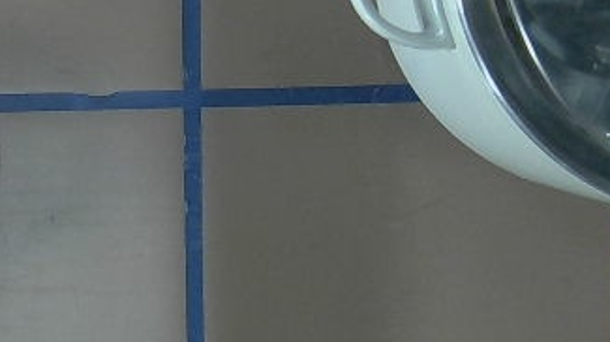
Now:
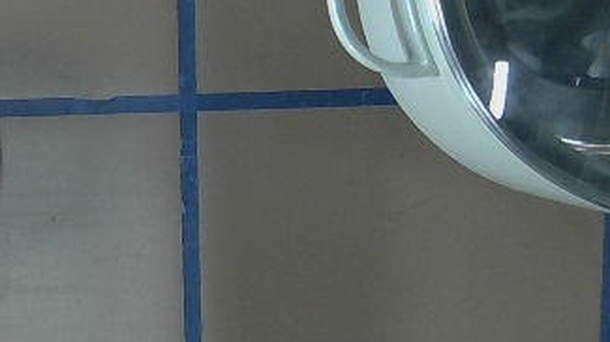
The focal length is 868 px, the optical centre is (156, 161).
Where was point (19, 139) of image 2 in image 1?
[17, 136]
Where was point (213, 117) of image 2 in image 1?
[217, 113]
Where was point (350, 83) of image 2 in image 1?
[360, 79]
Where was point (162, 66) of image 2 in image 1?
[165, 61]
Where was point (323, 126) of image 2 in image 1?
[332, 124]
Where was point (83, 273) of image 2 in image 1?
[82, 273]
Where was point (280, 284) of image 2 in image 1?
[285, 286]
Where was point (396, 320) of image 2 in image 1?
[405, 323]
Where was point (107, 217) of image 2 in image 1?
[108, 216]
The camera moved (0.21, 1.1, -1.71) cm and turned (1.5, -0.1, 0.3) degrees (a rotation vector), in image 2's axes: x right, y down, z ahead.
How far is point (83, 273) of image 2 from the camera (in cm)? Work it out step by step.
Same point in image 1: (82, 273)
Lens distortion: small
Without the rotation = (82, 273) rotated by (-1.5, 0.1, -0.3) degrees = (84, 297)
Parallax in y = 297 - 273 = 24 px
Pixels from centre = 297 - 161 = 136 px
Depth = (focal length * move down - pixels from centre * move ahead) / parallax = (868 * 1.1 - 136 * (-1.71)) / 24 = (954.8 - (-232.56)) / 24 = 1187.36 / 24 = 49.5 cm
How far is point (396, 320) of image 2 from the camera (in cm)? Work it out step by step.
Same point in image 1: (405, 323)
Lens distortion: small
Without the rotation = (405, 323) rotated by (-1.5, 0.1, -0.3) degrees = (409, 345)
Parallax in y = 345 - 320 = 25 px
Pixels from centre = 345 - 161 = 184 px
Depth = (focal length * move down - pixels from centre * move ahead) / parallax = (868 * 1.1 - 184 * (-1.71)) / 25 = (954.8 - (-314.64)) / 25 = 1269.44 / 25 = 50.8 cm
